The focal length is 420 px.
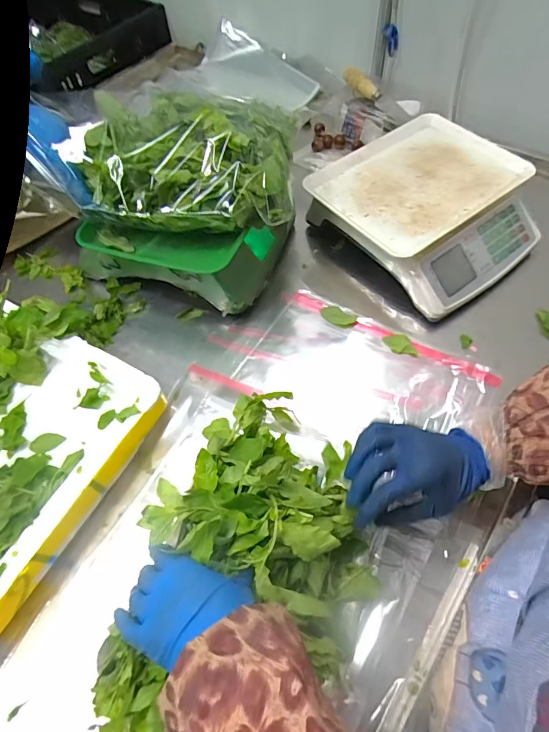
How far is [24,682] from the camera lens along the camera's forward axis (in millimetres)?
396

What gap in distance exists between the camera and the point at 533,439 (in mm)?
372

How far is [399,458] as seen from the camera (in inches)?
14.74

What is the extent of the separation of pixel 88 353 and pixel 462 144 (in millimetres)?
634

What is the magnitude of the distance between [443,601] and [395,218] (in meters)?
0.467

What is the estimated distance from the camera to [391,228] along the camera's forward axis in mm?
575

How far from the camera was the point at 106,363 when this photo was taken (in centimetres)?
51.3

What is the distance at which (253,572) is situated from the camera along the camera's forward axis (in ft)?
1.177

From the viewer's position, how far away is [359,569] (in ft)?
1.362

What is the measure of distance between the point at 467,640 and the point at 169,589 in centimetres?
23.1

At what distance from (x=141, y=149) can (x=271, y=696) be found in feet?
1.743

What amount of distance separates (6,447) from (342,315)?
0.448 meters

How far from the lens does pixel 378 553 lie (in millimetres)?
431

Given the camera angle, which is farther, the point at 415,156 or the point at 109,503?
the point at 415,156

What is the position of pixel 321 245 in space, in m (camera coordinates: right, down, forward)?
(0.076, -0.196, 0.687)

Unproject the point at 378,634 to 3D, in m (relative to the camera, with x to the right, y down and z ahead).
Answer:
(0.099, 0.256, 0.404)

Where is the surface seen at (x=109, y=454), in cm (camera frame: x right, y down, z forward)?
(-17.7, 9.5, 45.2)

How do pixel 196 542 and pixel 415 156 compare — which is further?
pixel 415 156

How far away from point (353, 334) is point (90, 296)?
412 mm

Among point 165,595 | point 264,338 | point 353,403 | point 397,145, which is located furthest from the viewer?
point 397,145

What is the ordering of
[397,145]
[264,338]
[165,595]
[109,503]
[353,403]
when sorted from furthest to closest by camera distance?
[397,145] > [264,338] > [353,403] > [109,503] > [165,595]

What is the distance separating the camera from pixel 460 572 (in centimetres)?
42.5

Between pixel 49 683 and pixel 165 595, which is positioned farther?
pixel 49 683
